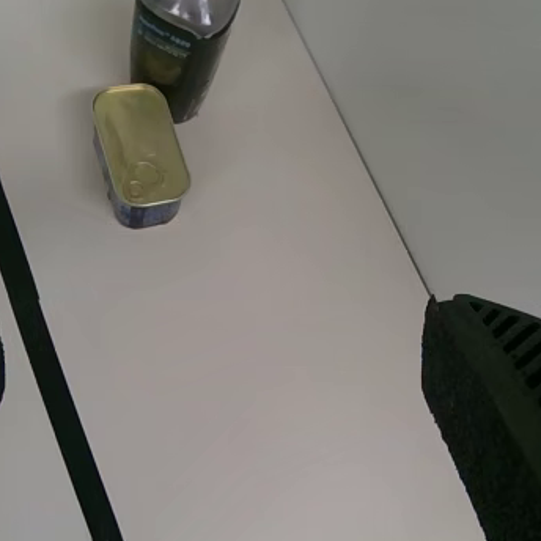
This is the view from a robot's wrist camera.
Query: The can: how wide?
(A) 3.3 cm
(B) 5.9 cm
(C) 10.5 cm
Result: B
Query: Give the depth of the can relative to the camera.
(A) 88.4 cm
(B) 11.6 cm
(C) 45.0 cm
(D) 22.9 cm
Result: C
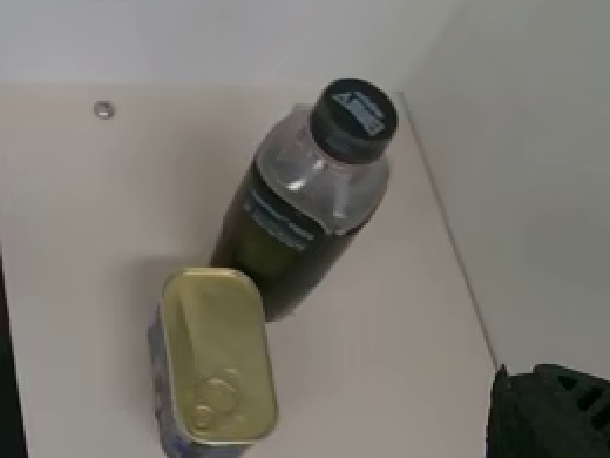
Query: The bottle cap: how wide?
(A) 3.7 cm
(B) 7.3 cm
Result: A
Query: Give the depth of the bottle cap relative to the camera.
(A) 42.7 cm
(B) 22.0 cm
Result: A
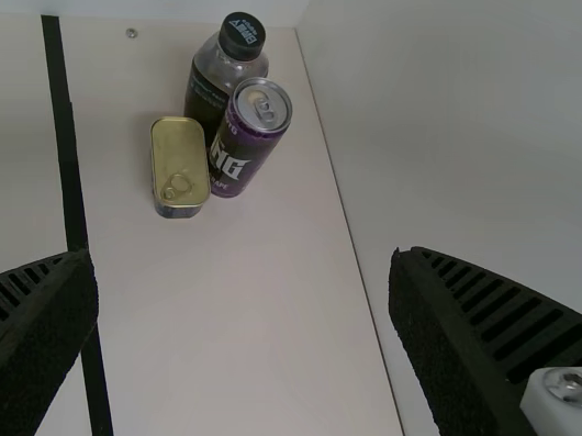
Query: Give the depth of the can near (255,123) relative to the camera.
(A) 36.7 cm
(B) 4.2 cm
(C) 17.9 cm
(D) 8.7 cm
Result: A
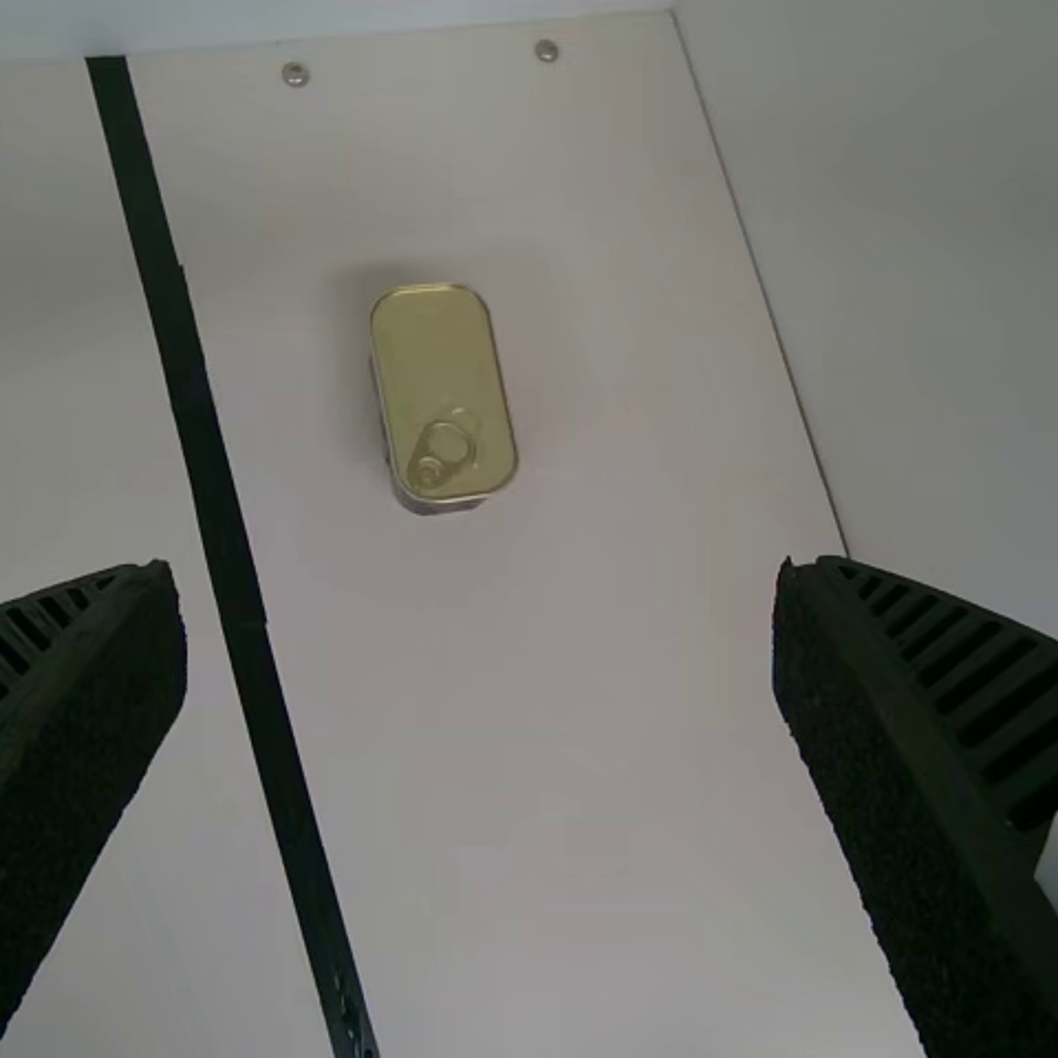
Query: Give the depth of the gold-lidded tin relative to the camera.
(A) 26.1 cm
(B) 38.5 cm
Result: B
